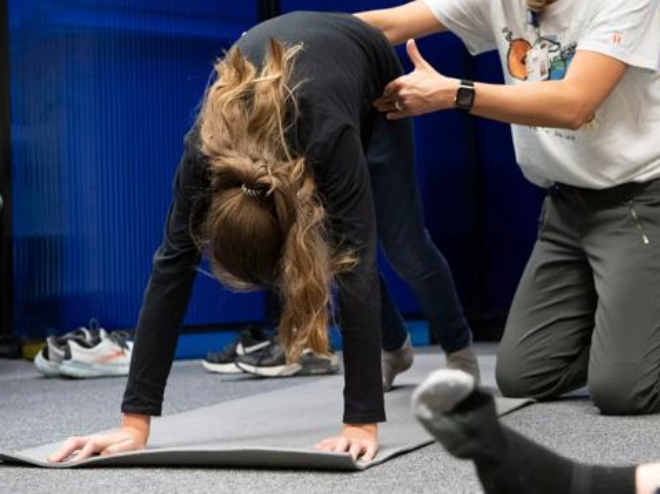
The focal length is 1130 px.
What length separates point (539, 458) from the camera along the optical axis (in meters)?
1.00

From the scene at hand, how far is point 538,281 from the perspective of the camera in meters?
2.42

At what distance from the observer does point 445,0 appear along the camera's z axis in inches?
91.4

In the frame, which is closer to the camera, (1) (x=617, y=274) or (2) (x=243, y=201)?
(2) (x=243, y=201)

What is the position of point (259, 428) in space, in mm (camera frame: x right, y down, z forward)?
(-125, 326, 2058)

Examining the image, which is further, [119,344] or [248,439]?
[119,344]

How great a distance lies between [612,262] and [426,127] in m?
2.08

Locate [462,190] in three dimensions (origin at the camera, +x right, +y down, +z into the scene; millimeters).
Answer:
(504, -215, 4286)

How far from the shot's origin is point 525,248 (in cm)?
412

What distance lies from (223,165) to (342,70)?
362 millimetres

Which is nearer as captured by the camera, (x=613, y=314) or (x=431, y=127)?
(x=613, y=314)

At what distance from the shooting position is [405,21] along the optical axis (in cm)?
233

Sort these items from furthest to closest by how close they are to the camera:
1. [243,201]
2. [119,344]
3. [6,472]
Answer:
[119,344], [6,472], [243,201]

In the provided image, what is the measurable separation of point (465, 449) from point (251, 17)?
127 inches

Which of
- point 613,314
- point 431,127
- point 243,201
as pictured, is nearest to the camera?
point 243,201

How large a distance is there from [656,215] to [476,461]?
4.47 feet

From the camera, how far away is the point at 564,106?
2.02 meters

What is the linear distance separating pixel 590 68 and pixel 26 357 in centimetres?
241

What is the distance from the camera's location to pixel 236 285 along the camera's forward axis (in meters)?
1.57

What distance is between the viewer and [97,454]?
5.81 ft

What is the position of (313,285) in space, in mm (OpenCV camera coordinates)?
(-22, 51, 1521)

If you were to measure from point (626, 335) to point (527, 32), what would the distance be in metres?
0.64

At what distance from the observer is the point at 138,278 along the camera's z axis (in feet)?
12.8
